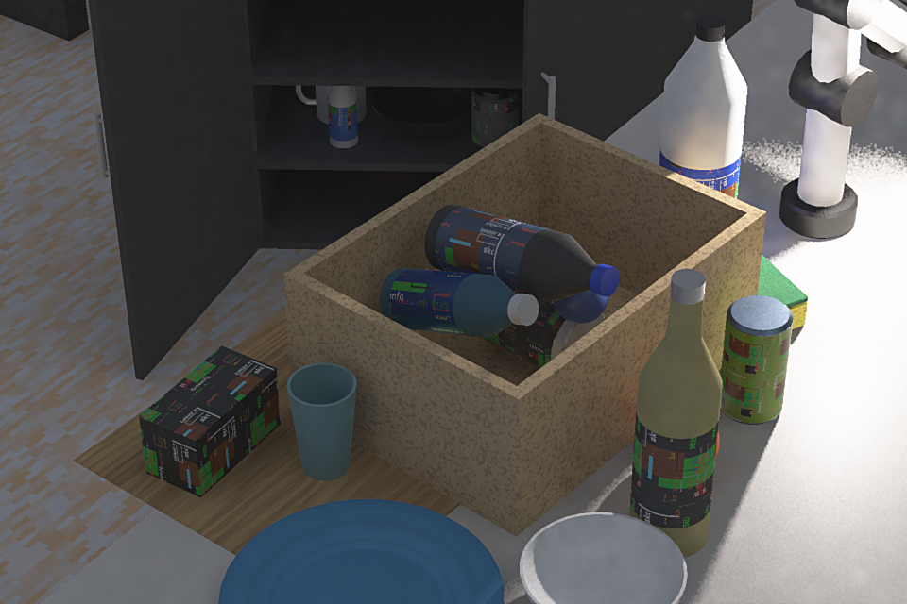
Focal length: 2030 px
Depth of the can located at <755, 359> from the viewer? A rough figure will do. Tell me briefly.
Estimated at 2.0 m.

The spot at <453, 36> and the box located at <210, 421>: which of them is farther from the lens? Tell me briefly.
Probably the spot at <453, 36>.

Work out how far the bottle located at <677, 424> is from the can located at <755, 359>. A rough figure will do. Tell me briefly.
approx 0.2 m

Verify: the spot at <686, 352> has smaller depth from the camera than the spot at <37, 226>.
Yes

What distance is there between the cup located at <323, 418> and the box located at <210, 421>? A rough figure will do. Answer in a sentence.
It's about 0.1 m.

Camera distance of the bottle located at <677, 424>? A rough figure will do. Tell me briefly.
1.8 m or so.

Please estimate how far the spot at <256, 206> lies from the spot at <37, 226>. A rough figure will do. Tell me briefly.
Looks like 0.4 m.

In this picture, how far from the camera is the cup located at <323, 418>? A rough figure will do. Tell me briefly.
Estimated at 1.9 m.

